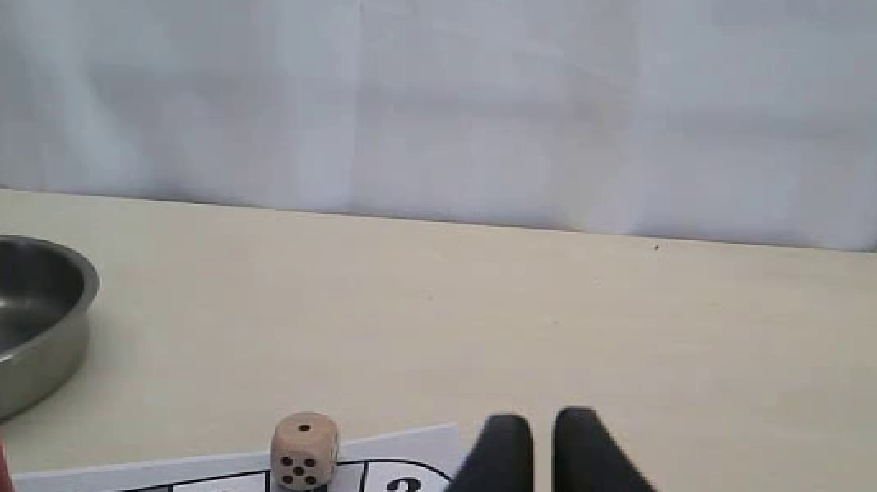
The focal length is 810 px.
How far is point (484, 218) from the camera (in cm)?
73.0
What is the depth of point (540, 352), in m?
0.547
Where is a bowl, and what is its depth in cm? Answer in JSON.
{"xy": [41, 288], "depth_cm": 52.6}
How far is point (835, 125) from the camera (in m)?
0.677
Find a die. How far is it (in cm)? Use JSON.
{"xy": [305, 441], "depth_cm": 40.4}
